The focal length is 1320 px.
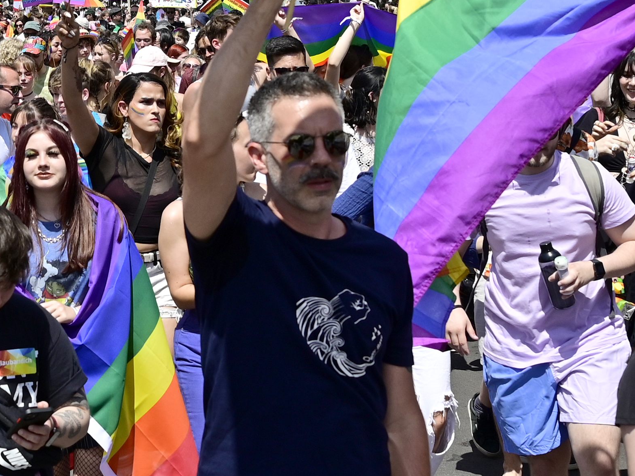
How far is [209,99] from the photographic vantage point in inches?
104

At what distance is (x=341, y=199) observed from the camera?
5193 millimetres

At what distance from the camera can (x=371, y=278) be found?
2.94 metres

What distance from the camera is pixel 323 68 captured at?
995cm

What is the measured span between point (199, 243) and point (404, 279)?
490 millimetres

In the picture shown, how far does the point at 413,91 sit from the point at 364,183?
0.72 m

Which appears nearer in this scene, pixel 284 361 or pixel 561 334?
pixel 284 361

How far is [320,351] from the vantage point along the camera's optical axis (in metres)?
2.85

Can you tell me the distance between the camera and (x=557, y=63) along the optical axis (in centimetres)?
457

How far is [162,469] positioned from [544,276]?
1607mm

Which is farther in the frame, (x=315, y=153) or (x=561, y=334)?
(x=561, y=334)

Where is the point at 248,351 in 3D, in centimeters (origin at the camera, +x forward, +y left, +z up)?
(286, 15, -24)

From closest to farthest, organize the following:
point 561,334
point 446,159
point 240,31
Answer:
1. point 240,31
2. point 446,159
3. point 561,334

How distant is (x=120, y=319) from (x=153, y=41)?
40.5 feet

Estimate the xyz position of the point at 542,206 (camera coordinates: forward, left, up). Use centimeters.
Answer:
(516, -86, 12)

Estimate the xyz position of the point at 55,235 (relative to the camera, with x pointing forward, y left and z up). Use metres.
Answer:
(4.89, 0.98, 0.01)

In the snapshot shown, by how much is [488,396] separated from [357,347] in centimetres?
396

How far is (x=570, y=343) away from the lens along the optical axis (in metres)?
5.16

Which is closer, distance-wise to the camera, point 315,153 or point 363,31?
point 315,153

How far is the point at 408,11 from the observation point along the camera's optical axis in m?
4.76

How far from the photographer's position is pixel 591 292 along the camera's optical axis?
5169 mm

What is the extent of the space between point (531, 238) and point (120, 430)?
68.3 inches

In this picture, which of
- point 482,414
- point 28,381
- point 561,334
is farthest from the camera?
point 482,414
